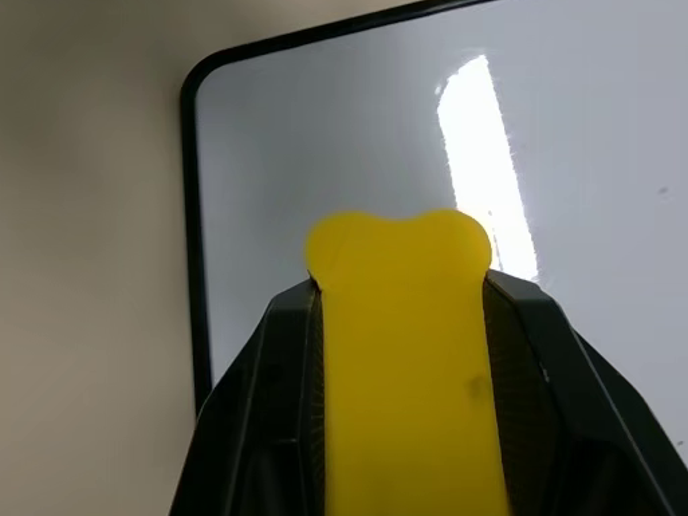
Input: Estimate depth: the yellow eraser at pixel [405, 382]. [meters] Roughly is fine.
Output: About 0.08 meters.
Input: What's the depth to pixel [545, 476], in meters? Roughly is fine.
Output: About 0.06 meters.
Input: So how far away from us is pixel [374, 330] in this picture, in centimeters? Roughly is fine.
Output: About 9 centimeters.
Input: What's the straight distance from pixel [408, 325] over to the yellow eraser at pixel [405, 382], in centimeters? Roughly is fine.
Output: About 1 centimeter.
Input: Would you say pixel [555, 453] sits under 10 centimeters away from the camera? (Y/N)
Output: Y.
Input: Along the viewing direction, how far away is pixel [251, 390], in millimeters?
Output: About 67 millimeters.
